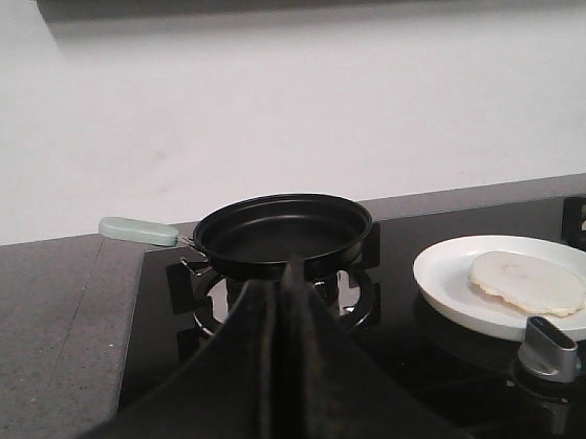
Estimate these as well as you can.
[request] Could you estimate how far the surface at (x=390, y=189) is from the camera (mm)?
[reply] 806mm.
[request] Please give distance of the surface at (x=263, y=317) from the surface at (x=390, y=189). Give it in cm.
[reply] 72.4cm.
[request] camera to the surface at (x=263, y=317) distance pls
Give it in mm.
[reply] 103mm.
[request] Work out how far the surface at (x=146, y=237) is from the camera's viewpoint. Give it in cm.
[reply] 42.5cm.
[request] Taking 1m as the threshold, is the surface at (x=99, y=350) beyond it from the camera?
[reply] No.
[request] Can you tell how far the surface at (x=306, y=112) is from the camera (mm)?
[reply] 732mm.
